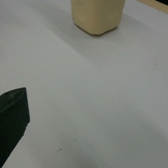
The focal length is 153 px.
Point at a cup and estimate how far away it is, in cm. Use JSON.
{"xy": [98, 13], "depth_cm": 25.6}
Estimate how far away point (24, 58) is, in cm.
25.0
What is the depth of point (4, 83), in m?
0.217
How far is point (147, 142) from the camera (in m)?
0.170
